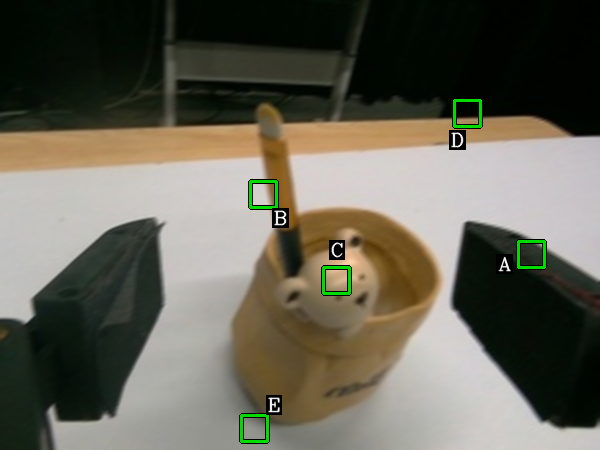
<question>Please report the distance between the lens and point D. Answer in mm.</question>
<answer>Estimated at 1487 mm.</answer>
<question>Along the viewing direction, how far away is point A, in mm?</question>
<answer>Depth: 86 mm.</answer>
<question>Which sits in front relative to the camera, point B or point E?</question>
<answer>It's point E.</answer>
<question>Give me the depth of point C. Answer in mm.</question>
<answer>Its depth is about 131 mm.</answer>
